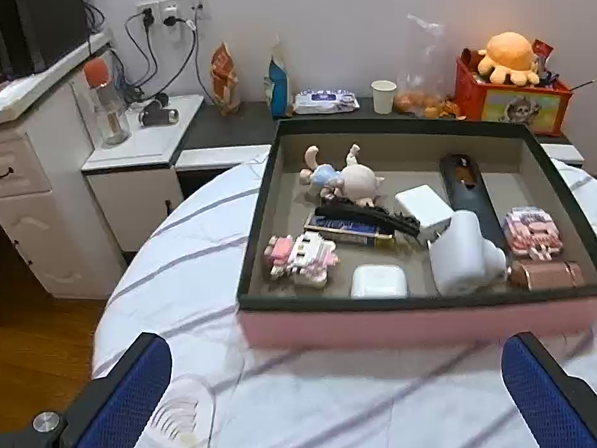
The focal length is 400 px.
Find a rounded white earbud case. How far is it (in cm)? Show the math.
Position in the image: (379, 282)
Endpoints: (351, 282), (406, 282)
Span in pixels = 406 - 351 = 55 px
Real span ~ 4.2 cm
Depth = focal length * real span / span in pixels = 400 * 4.2 / 55 = 30.5 cm
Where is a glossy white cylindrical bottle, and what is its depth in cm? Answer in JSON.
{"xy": [463, 255], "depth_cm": 28.2}
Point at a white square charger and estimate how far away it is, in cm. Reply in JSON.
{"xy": [424, 206], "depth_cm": 35.4}
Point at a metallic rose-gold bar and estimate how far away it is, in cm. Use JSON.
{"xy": [547, 275], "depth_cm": 26.2}
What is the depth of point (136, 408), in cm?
8.3
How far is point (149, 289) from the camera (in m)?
0.318
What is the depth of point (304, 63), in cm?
119.3
